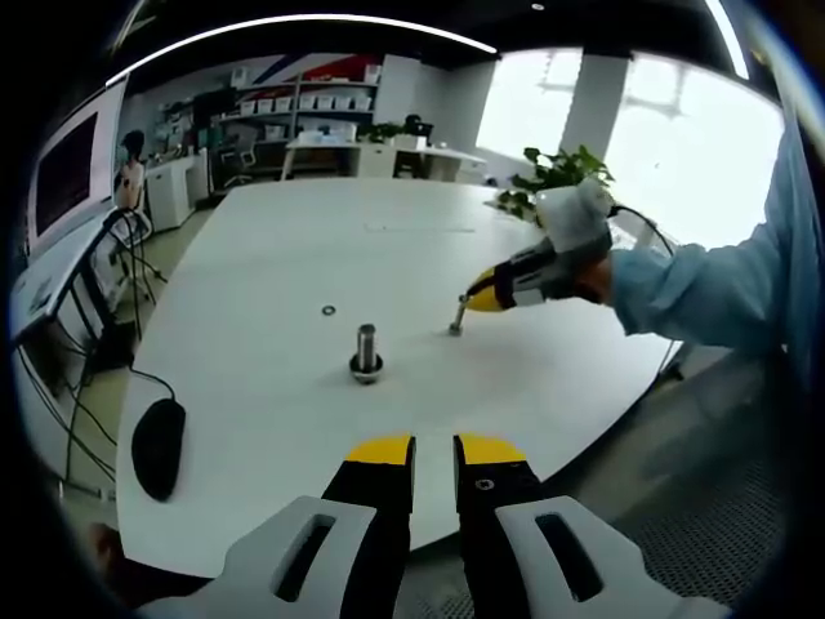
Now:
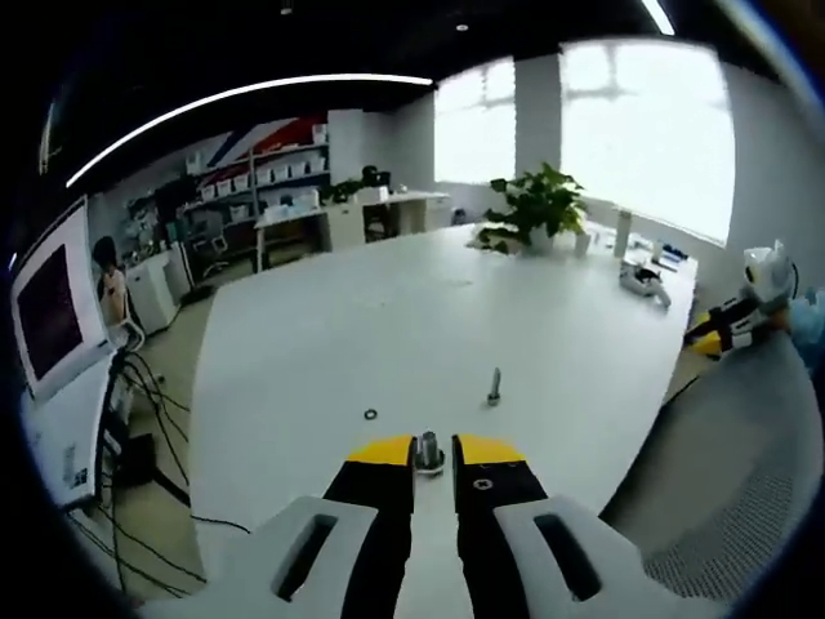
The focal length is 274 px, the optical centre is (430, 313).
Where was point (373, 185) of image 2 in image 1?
[413, 133]
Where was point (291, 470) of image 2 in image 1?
[237, 345]
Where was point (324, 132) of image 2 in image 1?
[377, 73]
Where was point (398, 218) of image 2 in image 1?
[430, 171]
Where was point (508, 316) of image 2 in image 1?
hidden
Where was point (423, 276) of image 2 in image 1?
[431, 214]
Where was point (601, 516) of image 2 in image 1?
hidden
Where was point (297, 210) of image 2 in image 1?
[331, 140]
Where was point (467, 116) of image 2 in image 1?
[523, 93]
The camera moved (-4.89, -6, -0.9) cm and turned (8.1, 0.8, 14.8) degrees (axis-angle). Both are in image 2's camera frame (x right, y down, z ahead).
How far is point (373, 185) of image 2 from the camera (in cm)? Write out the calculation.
Match in image 1: (413, 133)
Lens distortion: too large to triangulate
Estimated depth ≈ 340.2 cm
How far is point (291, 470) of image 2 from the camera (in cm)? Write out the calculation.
Match in image 1: (237, 345)
Lens distortion: too large to triangulate
Estimated depth ≈ 27.9 cm
